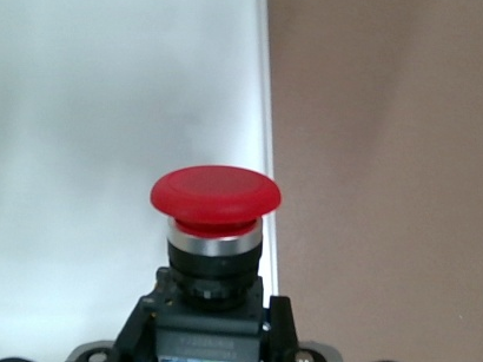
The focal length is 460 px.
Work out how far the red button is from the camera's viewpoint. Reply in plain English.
Estimated at 13 cm.

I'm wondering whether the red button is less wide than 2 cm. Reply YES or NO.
NO

